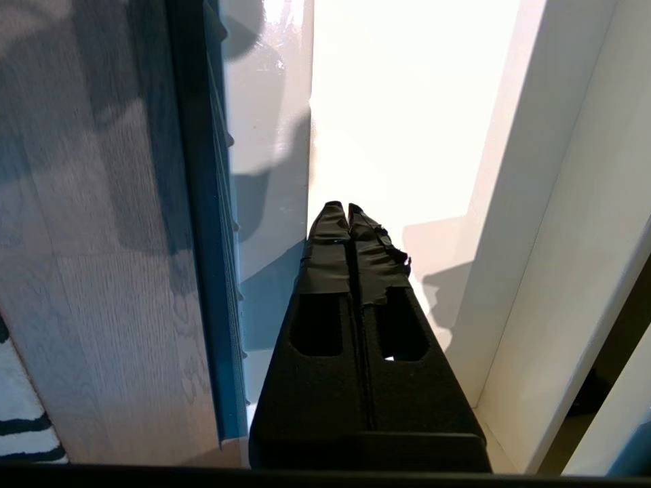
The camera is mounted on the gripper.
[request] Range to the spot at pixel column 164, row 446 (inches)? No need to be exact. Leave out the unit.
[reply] 29
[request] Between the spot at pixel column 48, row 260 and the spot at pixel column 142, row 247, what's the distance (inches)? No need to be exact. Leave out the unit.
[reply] 4
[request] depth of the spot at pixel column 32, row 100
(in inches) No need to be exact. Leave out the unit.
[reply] 17
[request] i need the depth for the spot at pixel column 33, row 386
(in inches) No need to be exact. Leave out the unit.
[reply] 24
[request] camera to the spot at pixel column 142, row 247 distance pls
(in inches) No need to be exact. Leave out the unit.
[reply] 21
